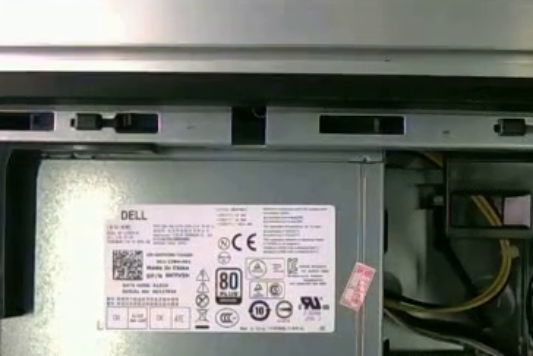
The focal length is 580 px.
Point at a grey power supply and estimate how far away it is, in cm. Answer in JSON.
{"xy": [192, 271], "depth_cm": 19.4}
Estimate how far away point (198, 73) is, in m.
0.18
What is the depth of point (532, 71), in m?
0.35
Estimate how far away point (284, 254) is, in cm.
19.4
